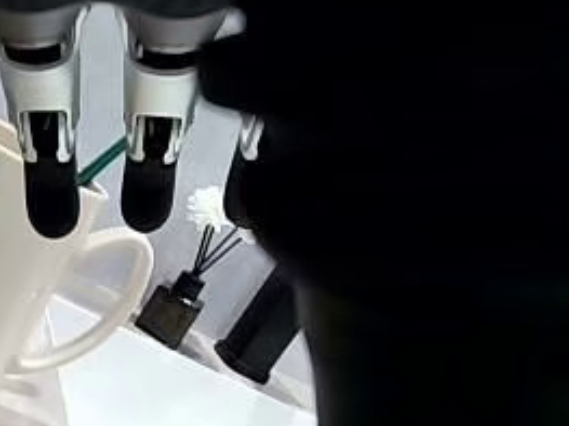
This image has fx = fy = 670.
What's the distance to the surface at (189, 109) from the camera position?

14.7 cm

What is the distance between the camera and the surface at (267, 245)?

7.1 cm

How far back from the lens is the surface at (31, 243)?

24.2 cm

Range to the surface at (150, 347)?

55.5 cm

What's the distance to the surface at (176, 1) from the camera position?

8.4 cm

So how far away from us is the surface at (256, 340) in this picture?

64.9 cm

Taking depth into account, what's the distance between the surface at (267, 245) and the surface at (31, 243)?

19.4 cm

